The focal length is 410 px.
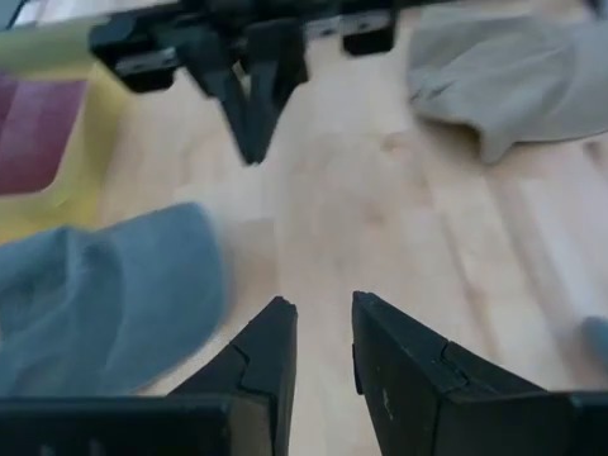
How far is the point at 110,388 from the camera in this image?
277 millimetres

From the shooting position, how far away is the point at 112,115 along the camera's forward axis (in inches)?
17.04

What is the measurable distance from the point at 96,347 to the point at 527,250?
32.7 centimetres

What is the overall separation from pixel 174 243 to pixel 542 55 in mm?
349

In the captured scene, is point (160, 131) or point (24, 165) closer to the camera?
point (24, 165)

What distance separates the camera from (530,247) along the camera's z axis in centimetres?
32.9

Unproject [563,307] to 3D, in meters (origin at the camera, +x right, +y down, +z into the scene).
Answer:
(0.185, 0.057, 0.301)

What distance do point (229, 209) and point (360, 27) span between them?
19.4 centimetres

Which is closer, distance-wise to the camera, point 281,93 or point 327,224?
point 281,93

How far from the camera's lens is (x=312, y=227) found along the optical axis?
14.05 inches

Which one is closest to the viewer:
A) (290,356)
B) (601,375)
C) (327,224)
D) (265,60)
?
(290,356)

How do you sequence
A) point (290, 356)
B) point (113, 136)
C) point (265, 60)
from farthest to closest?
point (113, 136)
point (265, 60)
point (290, 356)

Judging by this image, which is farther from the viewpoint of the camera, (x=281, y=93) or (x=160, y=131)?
(x=160, y=131)

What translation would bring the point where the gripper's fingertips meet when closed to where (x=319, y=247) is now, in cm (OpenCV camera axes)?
(0.9, -0.4, 23.6)

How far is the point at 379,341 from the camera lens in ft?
0.27

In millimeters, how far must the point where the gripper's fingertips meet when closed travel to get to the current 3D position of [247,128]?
146

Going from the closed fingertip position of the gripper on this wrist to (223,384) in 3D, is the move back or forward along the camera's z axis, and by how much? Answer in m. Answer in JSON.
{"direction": "back", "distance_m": 0.050}

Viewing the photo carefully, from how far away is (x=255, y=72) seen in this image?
0.23m

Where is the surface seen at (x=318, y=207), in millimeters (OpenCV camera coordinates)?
(12, -19, 367)

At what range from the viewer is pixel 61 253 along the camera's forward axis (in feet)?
0.98

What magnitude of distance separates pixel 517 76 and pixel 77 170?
0.39 meters

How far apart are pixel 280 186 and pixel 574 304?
249 millimetres

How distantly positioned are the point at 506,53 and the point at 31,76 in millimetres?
526

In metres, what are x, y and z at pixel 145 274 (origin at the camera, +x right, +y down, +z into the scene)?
(-0.117, 0.034, 0.295)

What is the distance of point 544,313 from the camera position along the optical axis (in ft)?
0.98

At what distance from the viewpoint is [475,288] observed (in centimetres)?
31.4

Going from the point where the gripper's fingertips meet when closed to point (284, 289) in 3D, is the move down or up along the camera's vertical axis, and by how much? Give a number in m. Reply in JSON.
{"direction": "down", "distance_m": 0.029}
